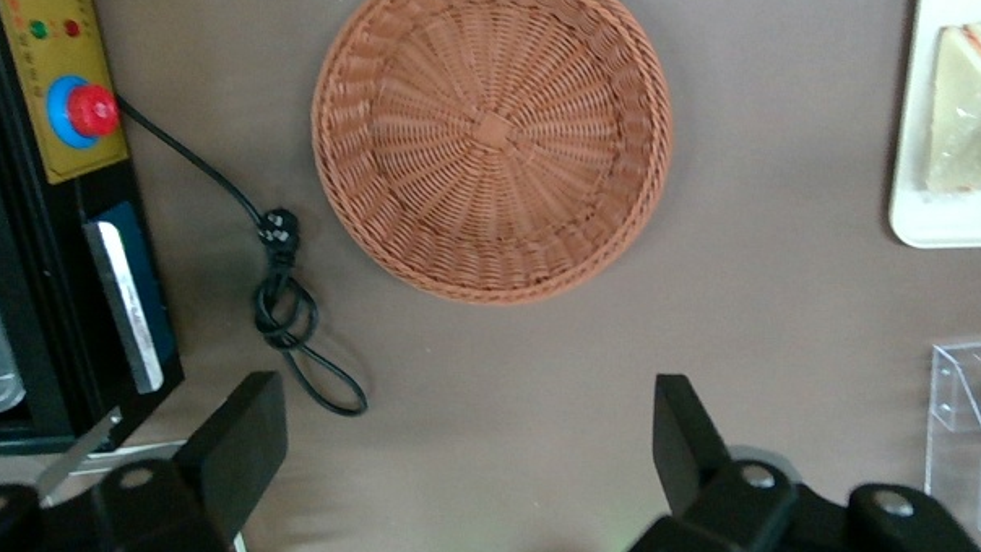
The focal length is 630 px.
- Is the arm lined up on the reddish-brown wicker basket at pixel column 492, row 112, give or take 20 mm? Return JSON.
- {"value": false}
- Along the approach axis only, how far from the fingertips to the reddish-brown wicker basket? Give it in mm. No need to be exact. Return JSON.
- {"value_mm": 397}
